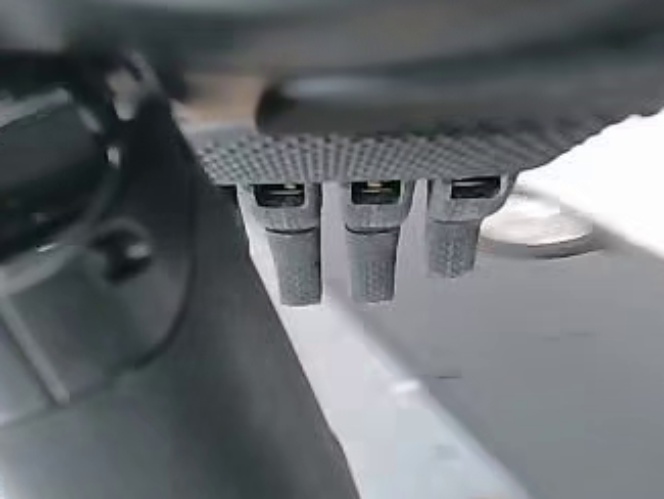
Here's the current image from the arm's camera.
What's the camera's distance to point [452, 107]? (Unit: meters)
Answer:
The depth is 0.064 meters.
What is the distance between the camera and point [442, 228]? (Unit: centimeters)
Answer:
The camera is 14.7 centimeters from point [442, 228].
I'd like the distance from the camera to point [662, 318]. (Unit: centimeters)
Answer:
It's roughly 59.0 centimeters from the lens.
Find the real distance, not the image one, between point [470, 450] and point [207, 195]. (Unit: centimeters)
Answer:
Looks like 44.9 centimeters.
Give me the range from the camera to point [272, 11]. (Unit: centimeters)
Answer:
The depth is 5.0 centimeters.
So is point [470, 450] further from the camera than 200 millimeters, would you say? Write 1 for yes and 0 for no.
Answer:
1
